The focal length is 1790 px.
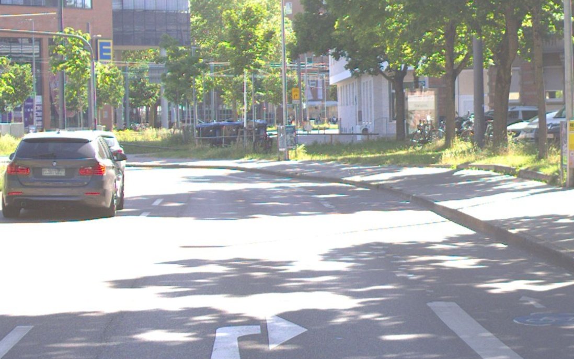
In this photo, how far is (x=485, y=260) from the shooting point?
20.6 metres

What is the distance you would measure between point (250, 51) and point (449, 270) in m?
53.7

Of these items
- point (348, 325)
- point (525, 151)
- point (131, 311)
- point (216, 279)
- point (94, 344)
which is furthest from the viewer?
point (525, 151)

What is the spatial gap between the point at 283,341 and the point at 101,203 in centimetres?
1570

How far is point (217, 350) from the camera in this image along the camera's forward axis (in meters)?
12.4

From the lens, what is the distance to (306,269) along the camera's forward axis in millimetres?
19374

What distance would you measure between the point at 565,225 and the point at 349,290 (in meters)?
7.77

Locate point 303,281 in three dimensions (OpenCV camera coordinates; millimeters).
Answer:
(172, 1011, 17914)

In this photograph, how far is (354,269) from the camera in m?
19.4

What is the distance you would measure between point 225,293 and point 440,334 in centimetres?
356

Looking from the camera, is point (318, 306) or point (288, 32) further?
point (288, 32)

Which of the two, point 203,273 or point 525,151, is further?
point 525,151

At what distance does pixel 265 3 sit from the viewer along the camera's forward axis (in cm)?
7239

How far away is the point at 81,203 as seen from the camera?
91.8ft

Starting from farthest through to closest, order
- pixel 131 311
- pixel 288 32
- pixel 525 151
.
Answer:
pixel 288 32
pixel 525 151
pixel 131 311

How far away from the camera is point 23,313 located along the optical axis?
48.9ft

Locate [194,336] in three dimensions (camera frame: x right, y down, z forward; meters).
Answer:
(-0.67, 1.14, 13.18)

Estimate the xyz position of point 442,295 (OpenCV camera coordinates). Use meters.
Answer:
(1.43, 1.06, 16.46)

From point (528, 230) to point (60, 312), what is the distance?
10.1 meters

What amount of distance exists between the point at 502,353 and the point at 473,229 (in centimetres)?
1473

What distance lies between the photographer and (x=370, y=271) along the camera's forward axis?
1896 cm

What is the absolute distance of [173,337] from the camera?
1310 centimetres

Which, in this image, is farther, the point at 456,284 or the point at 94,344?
the point at 456,284
